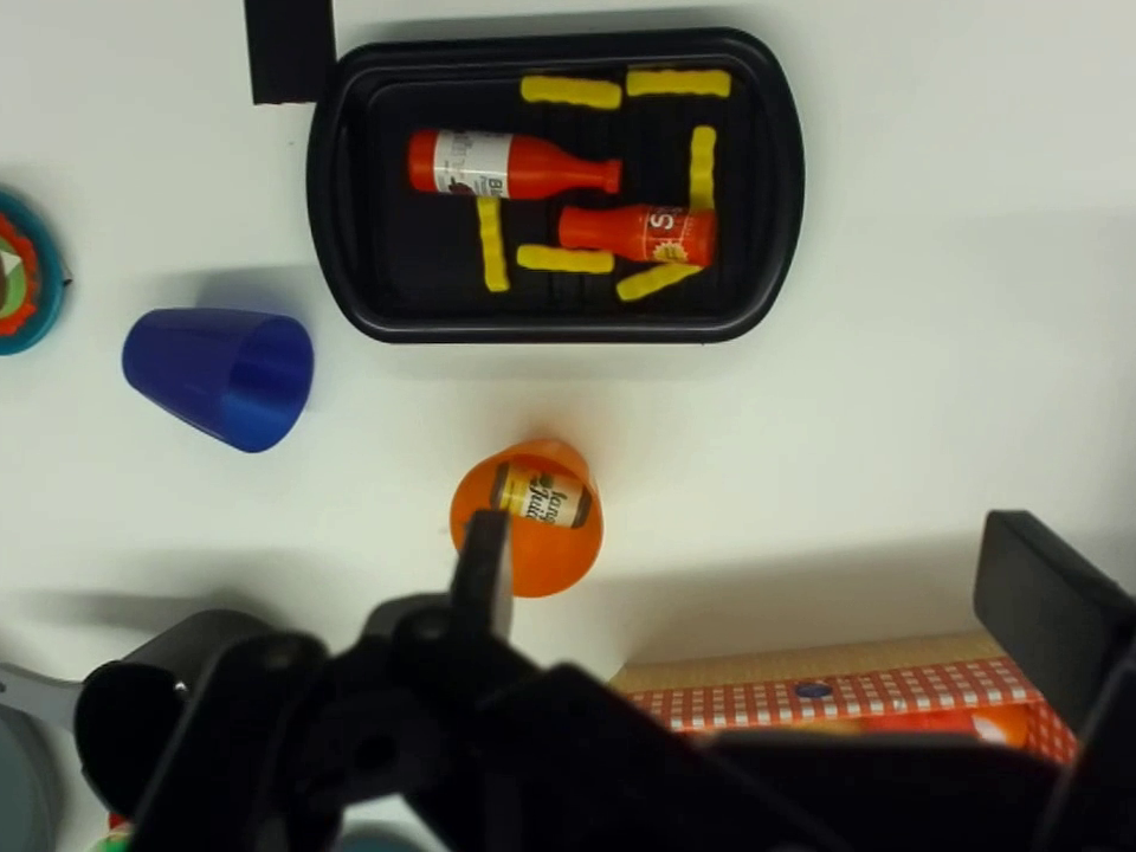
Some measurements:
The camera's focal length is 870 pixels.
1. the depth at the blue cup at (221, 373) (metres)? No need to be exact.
0.44
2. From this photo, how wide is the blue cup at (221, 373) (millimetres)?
68
